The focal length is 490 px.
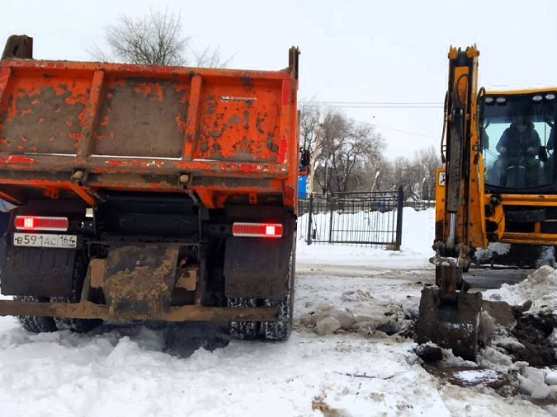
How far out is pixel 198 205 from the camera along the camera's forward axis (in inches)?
173

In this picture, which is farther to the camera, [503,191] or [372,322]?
[503,191]

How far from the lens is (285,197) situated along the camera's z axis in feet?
13.9

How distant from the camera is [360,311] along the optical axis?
6.02 meters

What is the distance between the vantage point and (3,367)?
12.7 ft

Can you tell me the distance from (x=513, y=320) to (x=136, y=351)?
4133mm

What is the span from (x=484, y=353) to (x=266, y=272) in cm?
223

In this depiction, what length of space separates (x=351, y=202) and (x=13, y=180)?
13.8 meters

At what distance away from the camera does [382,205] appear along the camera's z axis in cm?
1669

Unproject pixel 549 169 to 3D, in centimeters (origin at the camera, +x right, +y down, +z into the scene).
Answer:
(447, -65, 786)

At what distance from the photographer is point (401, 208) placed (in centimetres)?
1519

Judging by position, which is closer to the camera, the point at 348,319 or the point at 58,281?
the point at 58,281

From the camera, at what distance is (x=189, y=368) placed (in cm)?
401

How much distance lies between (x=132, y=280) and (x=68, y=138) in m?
1.31

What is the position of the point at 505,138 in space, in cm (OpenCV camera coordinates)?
(389, -121, 821)

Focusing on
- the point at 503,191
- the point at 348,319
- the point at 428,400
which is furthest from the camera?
the point at 503,191

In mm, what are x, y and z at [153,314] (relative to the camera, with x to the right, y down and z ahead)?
(-1045, 894, 4252)

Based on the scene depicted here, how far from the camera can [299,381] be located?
379cm

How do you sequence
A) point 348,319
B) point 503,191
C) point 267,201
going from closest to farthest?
point 267,201, point 348,319, point 503,191

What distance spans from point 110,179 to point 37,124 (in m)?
0.87

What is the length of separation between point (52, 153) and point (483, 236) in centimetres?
477

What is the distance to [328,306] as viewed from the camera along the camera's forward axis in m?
6.11

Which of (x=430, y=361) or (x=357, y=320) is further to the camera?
(x=357, y=320)
